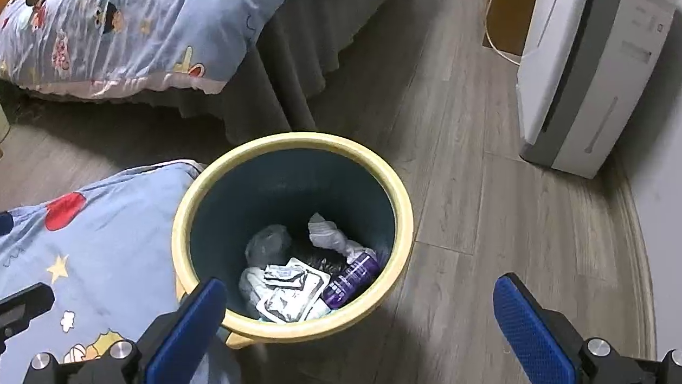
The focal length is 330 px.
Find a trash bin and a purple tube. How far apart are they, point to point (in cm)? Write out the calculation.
Trash bin: at (281, 179), depth ≈ 45.0 cm
Purple tube: at (365, 267), depth ≈ 45.3 cm
Offset in the image plane ≈ 16.8 cm
Depth offset = 45.3 - 45.0 = 0.3 cm
Straight-line distance = sqrt(offset in the image plane^2 + depth offset^2) = sqrt(16.8^2 + 0.3^2) = 16.8 cm
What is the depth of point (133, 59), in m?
0.53
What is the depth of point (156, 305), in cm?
29.3
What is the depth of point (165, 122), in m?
0.86
